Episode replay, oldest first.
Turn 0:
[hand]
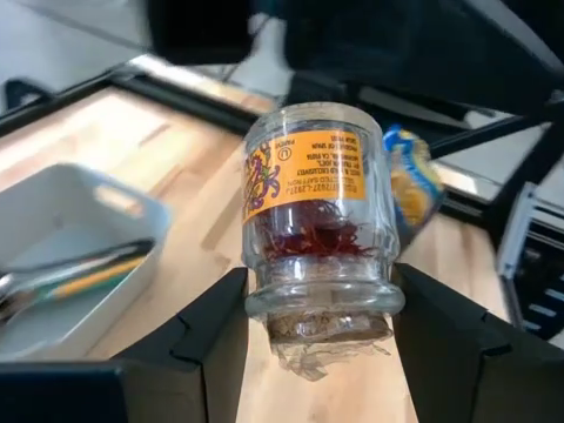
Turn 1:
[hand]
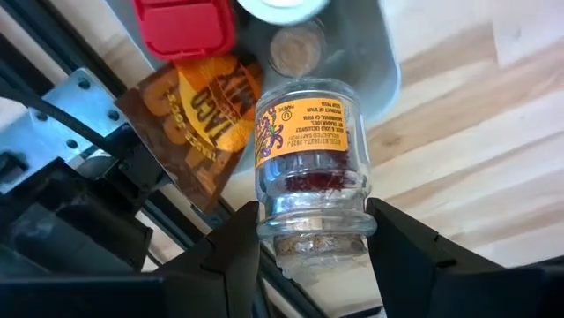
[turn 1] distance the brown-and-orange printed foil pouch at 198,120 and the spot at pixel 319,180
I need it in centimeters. Approximately 11.0 cm.
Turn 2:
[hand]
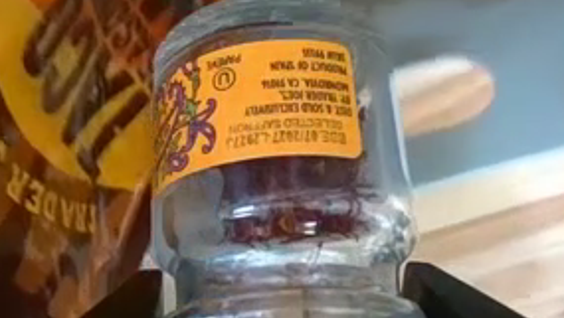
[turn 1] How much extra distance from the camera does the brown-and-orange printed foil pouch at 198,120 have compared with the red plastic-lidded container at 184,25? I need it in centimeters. I'd say 2.8 cm.
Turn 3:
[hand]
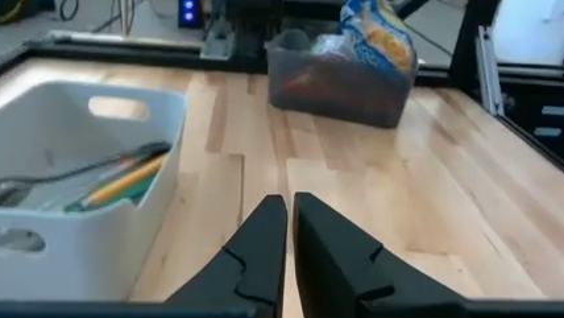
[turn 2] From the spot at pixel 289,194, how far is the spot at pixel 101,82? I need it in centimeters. Around 4.5 cm, point to point.
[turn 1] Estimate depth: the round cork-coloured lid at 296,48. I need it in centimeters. The camera is 17.0 cm from the round cork-coloured lid at 296,48.
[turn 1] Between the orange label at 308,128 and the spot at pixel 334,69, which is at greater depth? The spot at pixel 334,69 is deeper.
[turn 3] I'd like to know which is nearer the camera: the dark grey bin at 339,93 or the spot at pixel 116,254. That's the spot at pixel 116,254.
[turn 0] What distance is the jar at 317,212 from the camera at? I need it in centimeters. The jar at 317,212 sits about 8.8 cm away.
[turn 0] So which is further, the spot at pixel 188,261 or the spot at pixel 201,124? That would be the spot at pixel 201,124.
